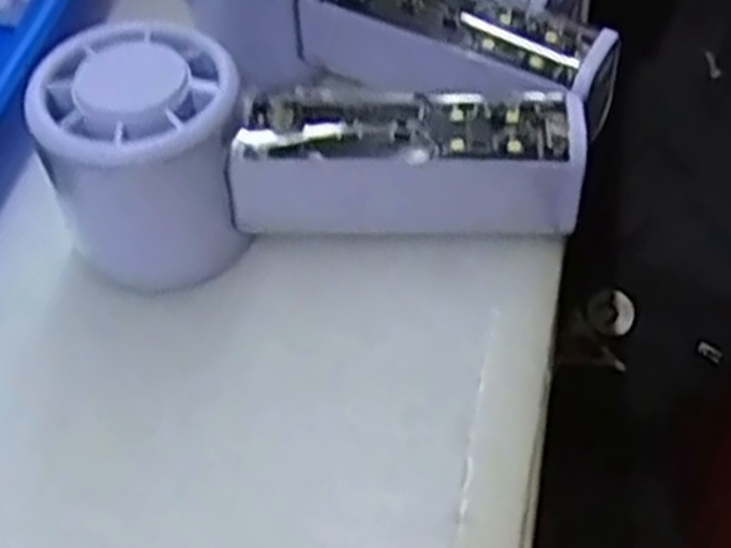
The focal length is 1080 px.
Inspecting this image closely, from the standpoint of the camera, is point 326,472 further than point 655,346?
No

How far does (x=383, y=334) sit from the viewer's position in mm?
309

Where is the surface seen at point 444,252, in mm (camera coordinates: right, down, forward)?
(23, -6, 322)

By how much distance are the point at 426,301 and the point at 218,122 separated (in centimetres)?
7.8

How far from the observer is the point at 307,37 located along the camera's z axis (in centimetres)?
36.3

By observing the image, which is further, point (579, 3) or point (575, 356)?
point (575, 356)

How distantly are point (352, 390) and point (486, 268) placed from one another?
56mm

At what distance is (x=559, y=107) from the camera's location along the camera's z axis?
1.004 feet

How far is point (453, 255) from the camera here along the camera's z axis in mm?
322

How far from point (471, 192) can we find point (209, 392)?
9.3cm

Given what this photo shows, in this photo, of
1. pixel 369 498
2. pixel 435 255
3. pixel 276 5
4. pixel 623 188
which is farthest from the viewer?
pixel 623 188

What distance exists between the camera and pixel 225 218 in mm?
320

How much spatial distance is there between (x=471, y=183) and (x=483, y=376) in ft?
0.182

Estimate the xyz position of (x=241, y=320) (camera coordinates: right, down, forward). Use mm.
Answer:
(-36, 14, 318)

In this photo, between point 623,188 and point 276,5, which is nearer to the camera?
point 276,5

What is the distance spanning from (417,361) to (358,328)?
2.0cm

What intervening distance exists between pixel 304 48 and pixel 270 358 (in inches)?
4.59

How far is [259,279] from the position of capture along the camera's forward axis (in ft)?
1.067

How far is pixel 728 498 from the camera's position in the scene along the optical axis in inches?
25.07

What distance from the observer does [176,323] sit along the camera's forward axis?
1.048 feet

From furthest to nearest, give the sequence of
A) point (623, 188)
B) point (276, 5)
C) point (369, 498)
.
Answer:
point (623, 188) > point (276, 5) > point (369, 498)

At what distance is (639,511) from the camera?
665mm

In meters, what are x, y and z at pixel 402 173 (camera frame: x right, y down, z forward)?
(0.011, -0.029, 0.310)
